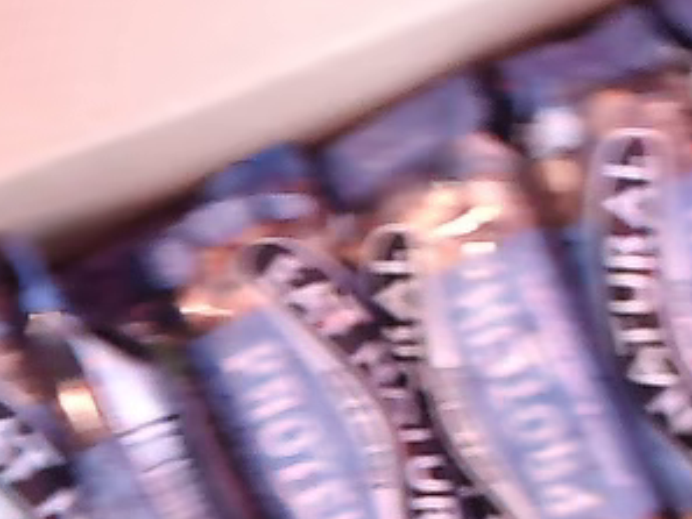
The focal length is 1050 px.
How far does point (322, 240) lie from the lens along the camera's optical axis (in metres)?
0.227

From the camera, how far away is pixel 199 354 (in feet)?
0.741

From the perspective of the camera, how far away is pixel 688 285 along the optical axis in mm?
212

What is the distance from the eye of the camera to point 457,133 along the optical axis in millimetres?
226

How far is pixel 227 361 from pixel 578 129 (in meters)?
0.088

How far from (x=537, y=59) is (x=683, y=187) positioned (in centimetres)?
4.2

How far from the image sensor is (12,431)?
0.203 metres

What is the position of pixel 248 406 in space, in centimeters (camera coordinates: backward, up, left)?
(-22.2, -3.1, 2.1)

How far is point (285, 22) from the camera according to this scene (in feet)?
0.619

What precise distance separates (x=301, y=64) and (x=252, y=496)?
9.0cm

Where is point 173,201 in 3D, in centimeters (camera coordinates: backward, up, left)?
(-23.7, 1.2, 3.7)

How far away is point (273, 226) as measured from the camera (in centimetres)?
22.8

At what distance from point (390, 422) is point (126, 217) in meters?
0.072

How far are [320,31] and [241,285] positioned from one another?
60 millimetres

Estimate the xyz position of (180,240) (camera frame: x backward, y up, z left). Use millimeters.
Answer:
(-232, 4, 35)

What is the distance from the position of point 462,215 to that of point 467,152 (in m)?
0.013

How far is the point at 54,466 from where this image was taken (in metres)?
0.204

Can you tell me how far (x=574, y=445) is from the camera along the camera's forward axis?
0.212m
